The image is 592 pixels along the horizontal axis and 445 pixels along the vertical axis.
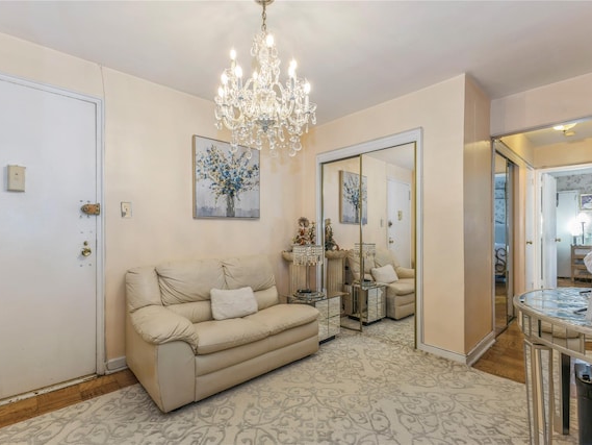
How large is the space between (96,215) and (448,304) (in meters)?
3.27

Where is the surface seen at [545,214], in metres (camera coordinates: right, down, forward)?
(4.10, -0.14, 5.01)

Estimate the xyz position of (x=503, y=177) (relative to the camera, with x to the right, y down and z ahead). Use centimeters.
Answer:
(257, -56, 377)

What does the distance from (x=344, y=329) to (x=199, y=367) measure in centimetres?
208

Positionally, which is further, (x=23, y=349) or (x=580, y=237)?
(x=580, y=237)

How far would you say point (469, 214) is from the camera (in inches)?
112

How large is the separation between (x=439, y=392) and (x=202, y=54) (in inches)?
126

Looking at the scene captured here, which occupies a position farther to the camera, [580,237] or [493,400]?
[580,237]

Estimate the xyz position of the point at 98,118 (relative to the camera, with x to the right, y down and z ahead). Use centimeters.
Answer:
(-171, -90, 245)

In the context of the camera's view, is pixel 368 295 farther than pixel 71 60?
Yes

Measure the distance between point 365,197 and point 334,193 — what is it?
0.46 metres

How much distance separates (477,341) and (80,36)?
430cm

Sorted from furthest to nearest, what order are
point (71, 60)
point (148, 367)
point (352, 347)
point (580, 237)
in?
point (580, 237) > point (352, 347) > point (71, 60) > point (148, 367)

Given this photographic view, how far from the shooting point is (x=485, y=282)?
316 cm

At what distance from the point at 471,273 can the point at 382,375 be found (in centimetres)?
129

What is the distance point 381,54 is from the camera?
7.91 feet

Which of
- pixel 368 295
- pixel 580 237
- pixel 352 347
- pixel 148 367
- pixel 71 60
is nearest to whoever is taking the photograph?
pixel 148 367

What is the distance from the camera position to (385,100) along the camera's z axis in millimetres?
3273

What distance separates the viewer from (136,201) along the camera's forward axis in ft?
8.67

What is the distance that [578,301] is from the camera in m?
1.52

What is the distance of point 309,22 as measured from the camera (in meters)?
2.01

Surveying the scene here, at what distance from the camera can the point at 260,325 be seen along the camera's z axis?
240 centimetres

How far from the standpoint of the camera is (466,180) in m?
2.79
